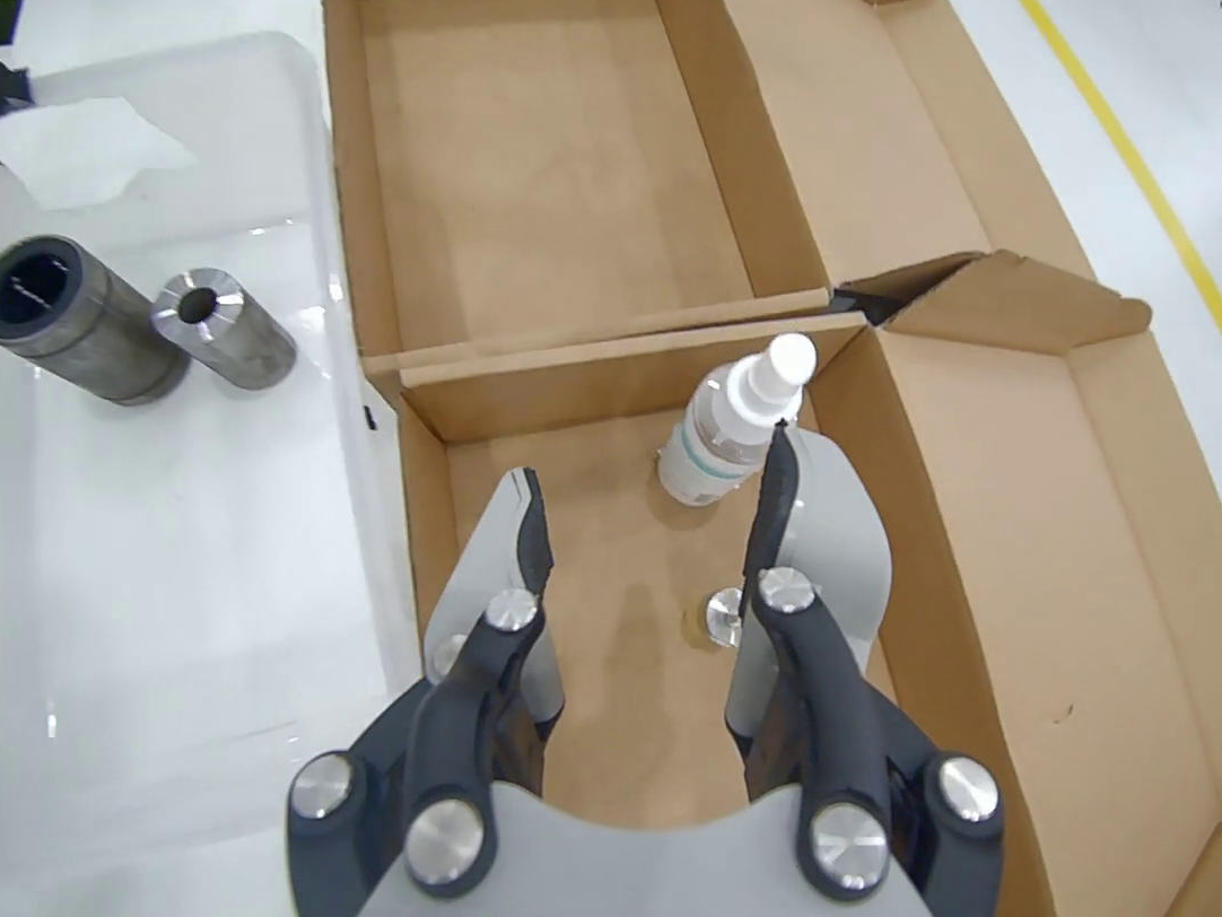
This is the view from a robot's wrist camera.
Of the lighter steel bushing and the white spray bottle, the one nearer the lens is the white spray bottle.
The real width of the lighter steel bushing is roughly 3.7 cm.
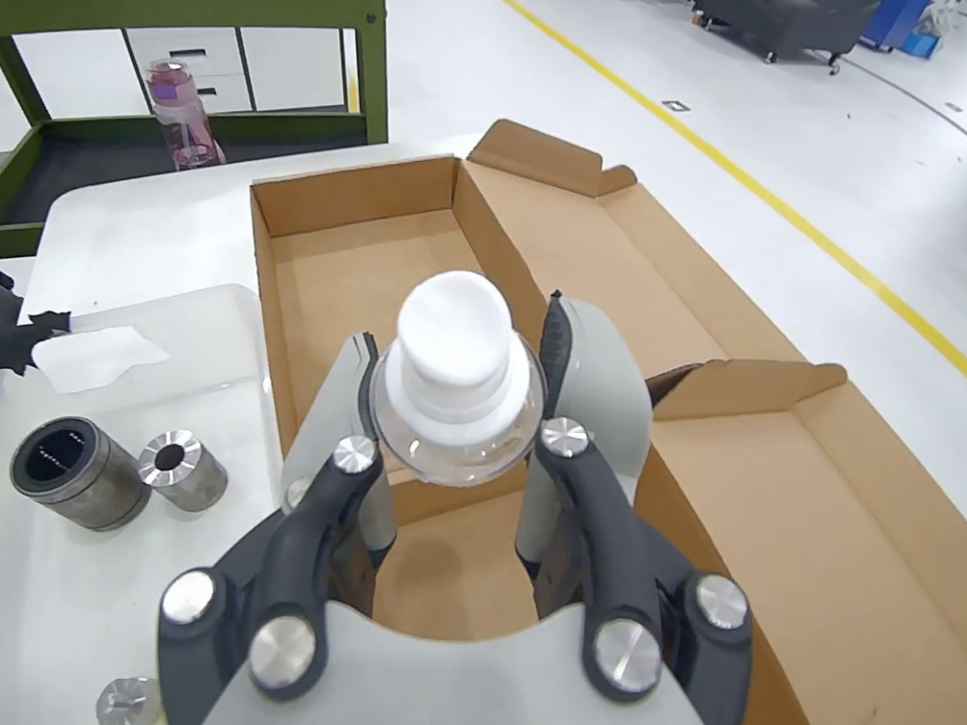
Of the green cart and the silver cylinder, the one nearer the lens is the silver cylinder.
